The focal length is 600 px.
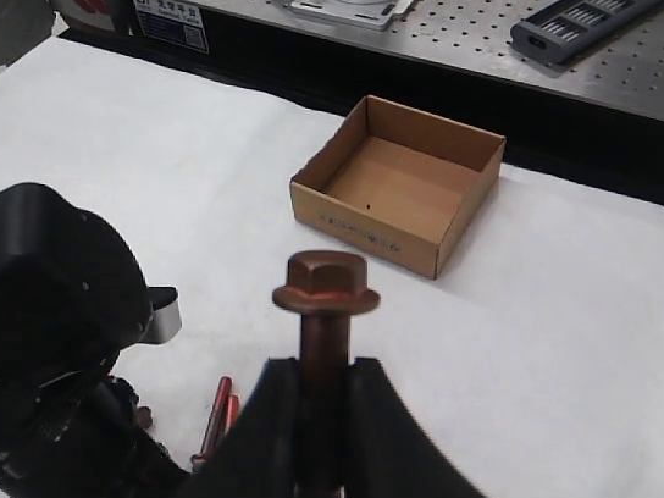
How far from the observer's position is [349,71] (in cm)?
69.5

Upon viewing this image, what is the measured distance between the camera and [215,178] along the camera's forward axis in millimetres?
621

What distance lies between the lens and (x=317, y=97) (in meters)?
0.707

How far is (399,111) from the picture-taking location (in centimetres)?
59.8

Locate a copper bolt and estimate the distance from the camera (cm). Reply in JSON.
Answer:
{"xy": [326, 286], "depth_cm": 10.7}

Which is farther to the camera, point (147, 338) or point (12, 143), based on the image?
point (12, 143)

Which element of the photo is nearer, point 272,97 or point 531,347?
point 531,347

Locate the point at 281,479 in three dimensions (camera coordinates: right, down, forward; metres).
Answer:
(-0.006, 0.028, 0.076)

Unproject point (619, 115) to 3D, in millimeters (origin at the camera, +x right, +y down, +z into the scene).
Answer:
(272, -127, 571)

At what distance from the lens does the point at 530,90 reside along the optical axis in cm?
59.9

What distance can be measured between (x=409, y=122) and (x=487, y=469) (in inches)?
12.96

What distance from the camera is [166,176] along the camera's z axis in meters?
0.628

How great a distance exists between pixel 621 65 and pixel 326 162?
31.6 centimetres

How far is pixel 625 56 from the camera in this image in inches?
24.20

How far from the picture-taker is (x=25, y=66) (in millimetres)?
769

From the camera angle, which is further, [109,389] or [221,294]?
[221,294]

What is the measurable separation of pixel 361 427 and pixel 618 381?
43.5 cm

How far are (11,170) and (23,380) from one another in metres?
0.495
